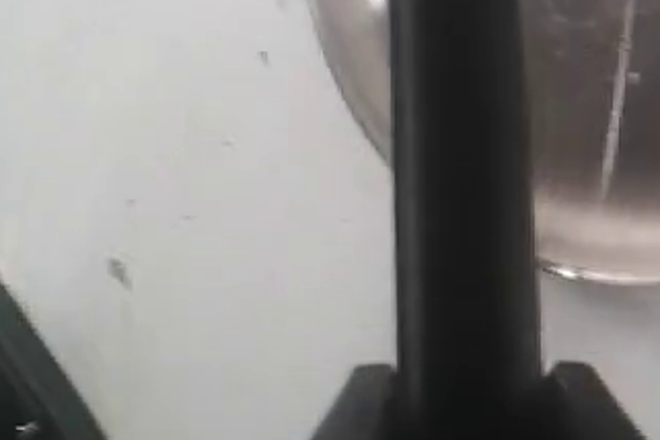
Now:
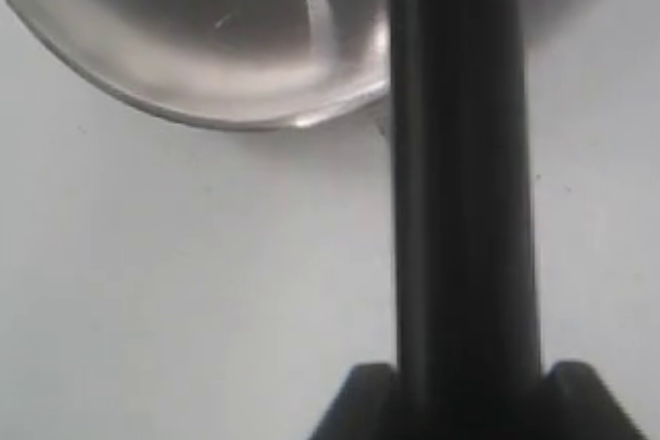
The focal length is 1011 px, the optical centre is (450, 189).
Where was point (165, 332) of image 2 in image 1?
hidden
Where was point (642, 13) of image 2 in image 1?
out of view
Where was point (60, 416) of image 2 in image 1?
out of view
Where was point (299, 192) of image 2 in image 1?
[609, 300]
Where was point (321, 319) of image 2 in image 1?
out of view
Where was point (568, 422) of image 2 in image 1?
on the gripper
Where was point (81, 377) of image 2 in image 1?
hidden
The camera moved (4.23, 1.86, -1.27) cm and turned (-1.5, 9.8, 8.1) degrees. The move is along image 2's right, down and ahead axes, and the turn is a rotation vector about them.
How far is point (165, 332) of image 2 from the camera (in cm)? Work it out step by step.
Same point in image 1: hidden, so can't triangulate
Depth by eye ≈ 32.5 cm
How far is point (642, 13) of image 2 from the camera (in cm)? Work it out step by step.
Same point in image 1: out of view, so can't triangulate
Depth by eye ≈ 22.8 cm
